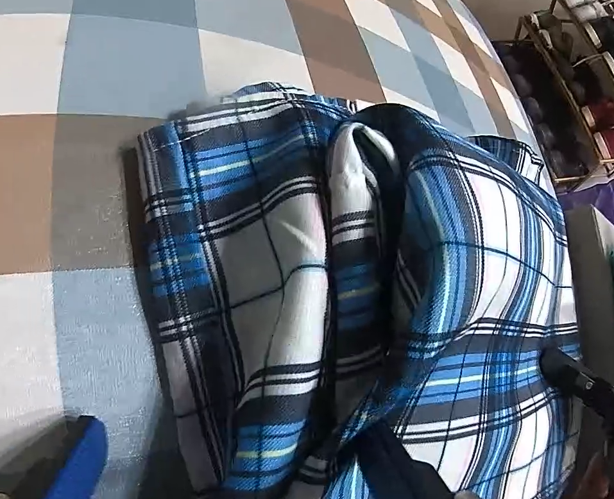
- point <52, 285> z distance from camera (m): 0.10
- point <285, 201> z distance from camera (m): 0.12
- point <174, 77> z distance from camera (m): 0.15
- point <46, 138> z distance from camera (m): 0.11
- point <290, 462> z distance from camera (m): 0.10
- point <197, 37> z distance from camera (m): 0.17
